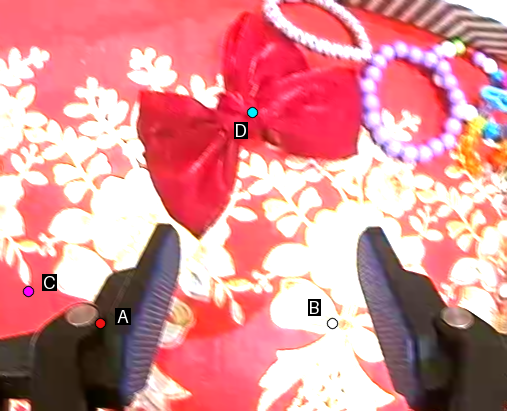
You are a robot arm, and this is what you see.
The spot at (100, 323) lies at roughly 8.1 cm from the camera.
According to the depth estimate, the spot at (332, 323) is 20.0 cm from the camera.
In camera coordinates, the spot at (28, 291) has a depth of 18.0 cm.
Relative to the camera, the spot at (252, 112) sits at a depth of 18.4 cm.
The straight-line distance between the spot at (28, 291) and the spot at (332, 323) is 14.7 cm.
